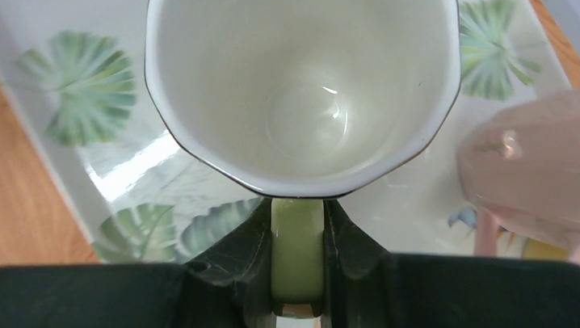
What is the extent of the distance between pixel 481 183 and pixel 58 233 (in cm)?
25.9

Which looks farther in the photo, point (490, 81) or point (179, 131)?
point (490, 81)

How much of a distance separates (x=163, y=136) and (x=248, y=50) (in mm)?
115

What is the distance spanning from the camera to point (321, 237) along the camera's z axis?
10.0 cm

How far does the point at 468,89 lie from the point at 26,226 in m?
0.295

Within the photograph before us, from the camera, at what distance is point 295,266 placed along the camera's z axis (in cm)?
9.6

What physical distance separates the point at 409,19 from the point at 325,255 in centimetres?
7.1

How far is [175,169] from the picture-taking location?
215 millimetres

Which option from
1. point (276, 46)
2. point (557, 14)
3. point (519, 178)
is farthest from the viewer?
point (557, 14)

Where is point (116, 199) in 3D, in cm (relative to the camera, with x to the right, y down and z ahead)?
(-10.5, 2.1, 21.3)

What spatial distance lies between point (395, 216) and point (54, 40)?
0.238 m

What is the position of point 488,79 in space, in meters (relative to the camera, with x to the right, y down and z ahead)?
(0.134, -0.057, 0.228)

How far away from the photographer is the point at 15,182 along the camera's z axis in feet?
0.703

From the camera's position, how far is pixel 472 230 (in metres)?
0.229

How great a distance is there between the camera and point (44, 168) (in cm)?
21.5

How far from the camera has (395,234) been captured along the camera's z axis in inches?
8.84

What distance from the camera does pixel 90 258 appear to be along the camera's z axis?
0.716ft

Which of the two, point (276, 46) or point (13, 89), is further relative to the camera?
point (13, 89)

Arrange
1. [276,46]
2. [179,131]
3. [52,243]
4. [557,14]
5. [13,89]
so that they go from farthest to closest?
1. [557,14]
2. [52,243]
3. [13,89]
4. [276,46]
5. [179,131]

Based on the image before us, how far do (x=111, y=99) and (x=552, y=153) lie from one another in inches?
9.32

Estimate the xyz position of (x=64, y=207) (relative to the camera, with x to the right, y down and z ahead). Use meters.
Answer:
(-0.139, 0.027, 0.217)

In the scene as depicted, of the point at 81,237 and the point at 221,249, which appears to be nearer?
the point at 221,249

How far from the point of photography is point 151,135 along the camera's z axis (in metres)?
0.214
